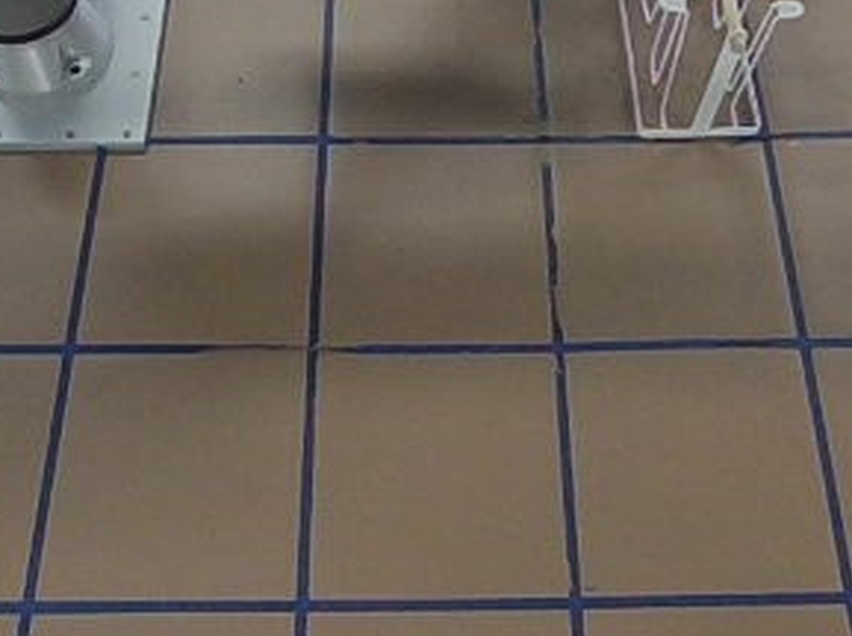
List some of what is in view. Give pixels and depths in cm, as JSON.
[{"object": "white wire cup rack", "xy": [694, 39], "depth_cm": 122.7}]
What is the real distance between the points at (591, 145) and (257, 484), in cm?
49.3
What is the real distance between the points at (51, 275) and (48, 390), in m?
0.124
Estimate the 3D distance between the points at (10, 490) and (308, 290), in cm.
32.9
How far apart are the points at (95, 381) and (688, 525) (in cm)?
57.1
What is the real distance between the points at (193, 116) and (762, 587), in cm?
74.0
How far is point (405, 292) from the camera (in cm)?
108.9
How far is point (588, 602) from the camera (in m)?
0.943
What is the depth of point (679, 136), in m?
1.180
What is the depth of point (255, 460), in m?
1.006
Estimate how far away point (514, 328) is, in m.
1.069
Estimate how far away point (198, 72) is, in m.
1.227
